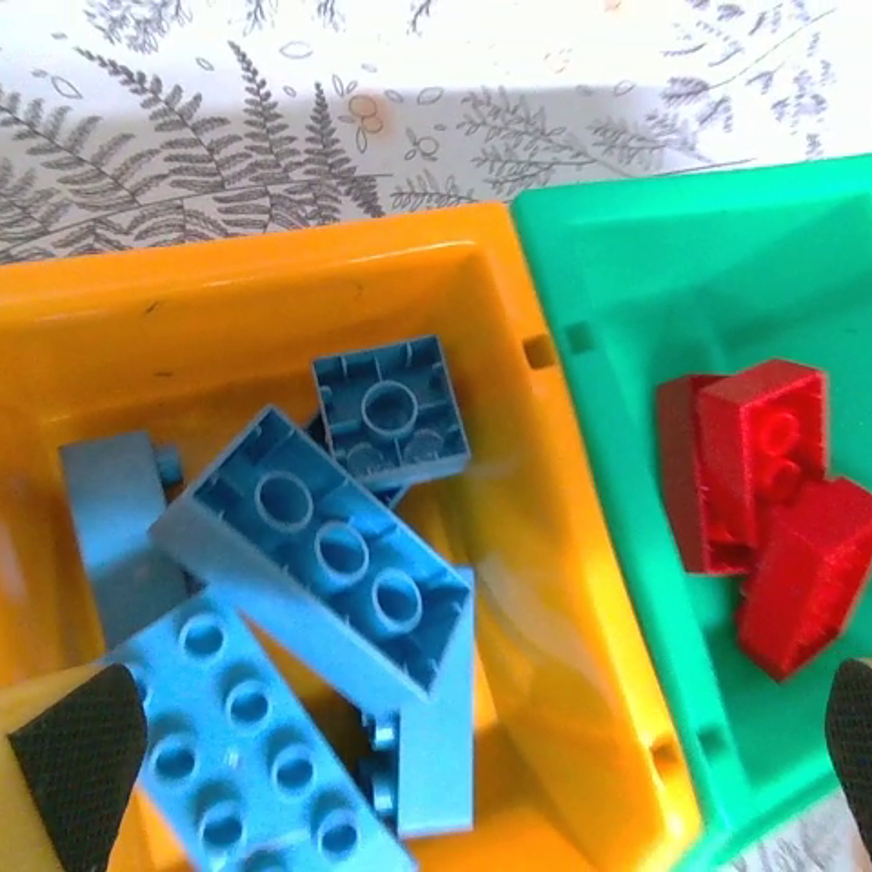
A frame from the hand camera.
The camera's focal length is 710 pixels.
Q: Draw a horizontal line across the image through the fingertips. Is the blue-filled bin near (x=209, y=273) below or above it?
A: Above.
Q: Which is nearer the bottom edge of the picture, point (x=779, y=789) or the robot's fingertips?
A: Point (x=779, y=789).
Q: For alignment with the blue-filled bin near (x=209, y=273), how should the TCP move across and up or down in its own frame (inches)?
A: Left: 2.0 in and up: 1.7 in.
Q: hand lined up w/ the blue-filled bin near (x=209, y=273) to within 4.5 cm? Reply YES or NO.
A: NO.
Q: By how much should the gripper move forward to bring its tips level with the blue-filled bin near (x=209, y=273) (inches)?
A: Around 2.4 in.
